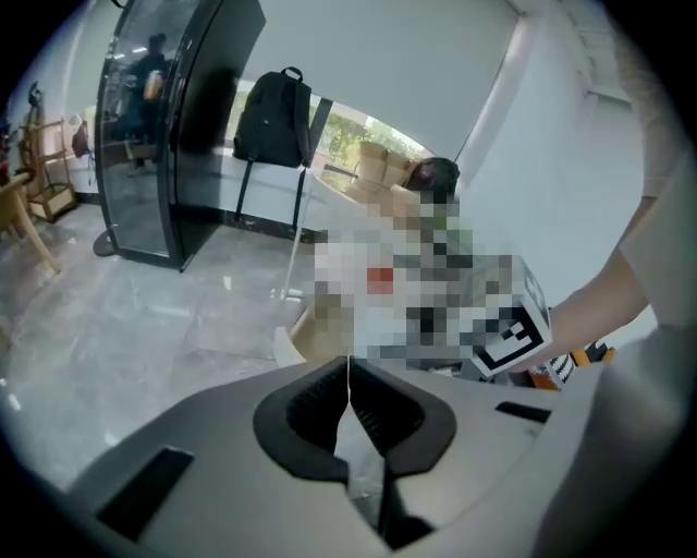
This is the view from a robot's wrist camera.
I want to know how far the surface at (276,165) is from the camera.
approximately 68.4 cm
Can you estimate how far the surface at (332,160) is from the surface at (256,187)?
approximately 56.1 cm
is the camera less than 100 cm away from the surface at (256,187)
yes
